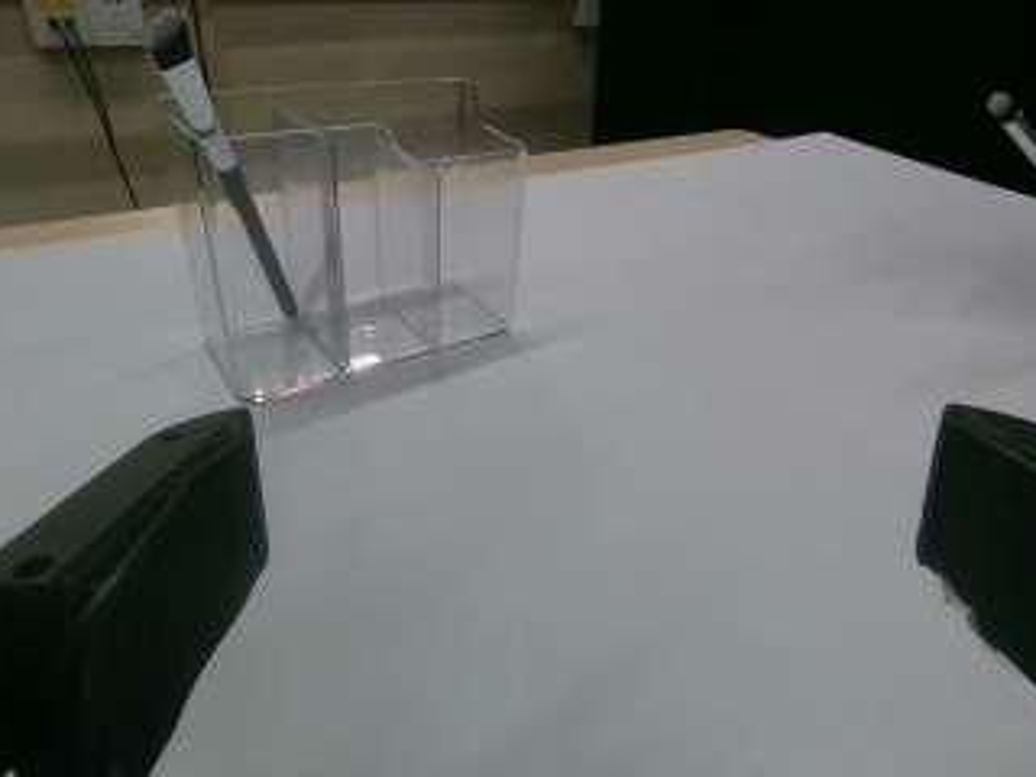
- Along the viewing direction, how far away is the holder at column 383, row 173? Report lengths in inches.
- 9.8 inches
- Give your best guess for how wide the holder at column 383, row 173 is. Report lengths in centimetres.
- 13.0 centimetres
